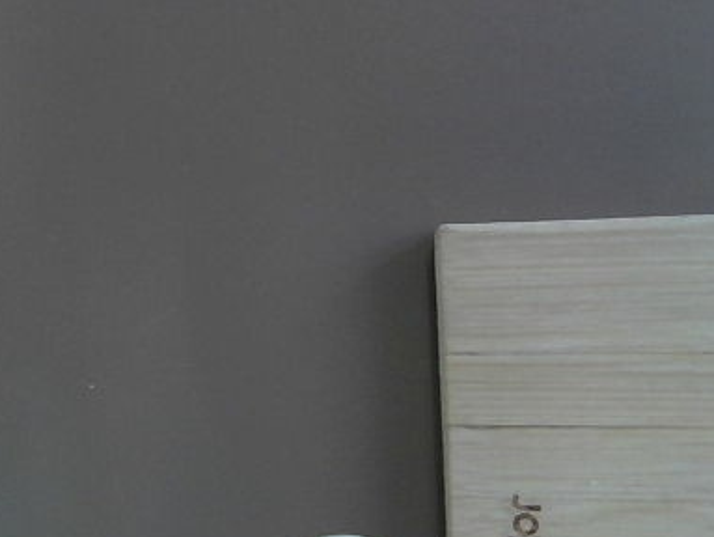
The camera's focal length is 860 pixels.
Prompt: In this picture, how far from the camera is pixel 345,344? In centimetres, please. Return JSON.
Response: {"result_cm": 30.0}

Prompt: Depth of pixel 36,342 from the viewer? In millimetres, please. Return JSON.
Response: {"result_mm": 313}

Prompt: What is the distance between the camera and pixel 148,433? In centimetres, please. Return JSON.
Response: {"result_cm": 31.0}

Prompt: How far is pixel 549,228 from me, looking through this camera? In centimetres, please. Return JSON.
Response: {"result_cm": 27.6}

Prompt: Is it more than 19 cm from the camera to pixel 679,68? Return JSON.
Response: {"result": true}

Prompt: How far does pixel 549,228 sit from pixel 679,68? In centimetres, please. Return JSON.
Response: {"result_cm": 6.9}

